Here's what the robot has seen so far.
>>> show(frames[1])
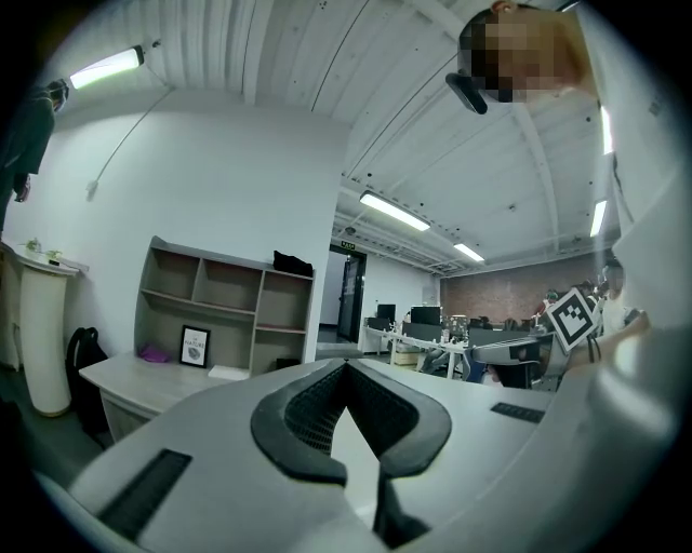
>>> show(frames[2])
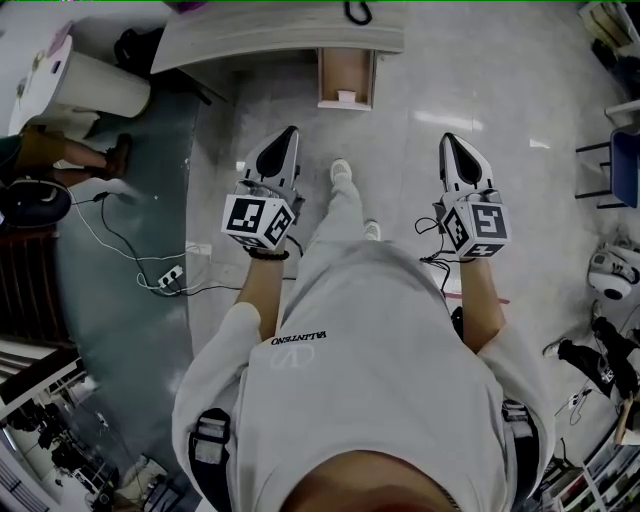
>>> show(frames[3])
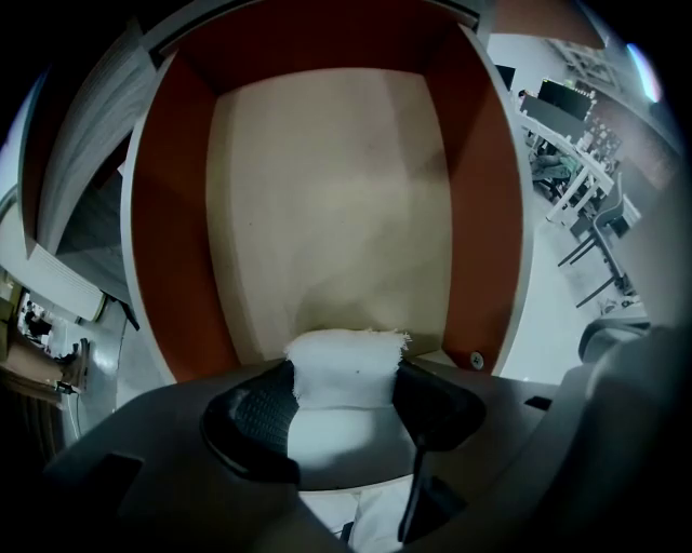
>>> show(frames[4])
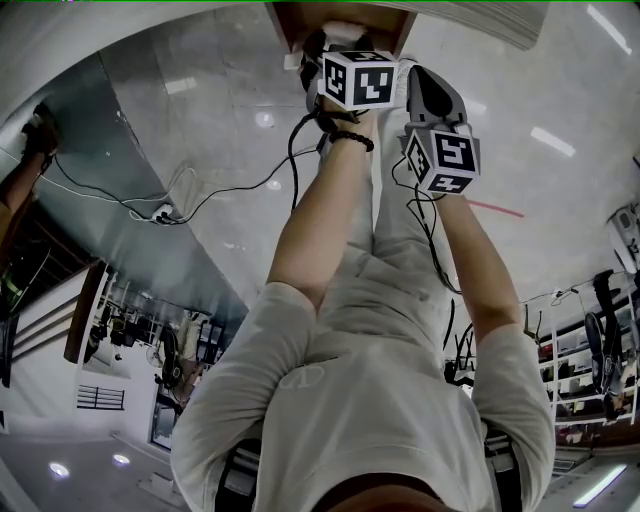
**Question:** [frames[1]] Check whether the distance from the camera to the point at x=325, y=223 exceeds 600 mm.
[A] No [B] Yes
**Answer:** B

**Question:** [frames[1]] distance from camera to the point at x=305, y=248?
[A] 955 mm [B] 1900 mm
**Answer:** A

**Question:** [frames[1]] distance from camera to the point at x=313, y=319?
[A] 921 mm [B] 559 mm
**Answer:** A

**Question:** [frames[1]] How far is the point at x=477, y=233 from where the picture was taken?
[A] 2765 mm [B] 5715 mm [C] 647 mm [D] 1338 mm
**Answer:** A

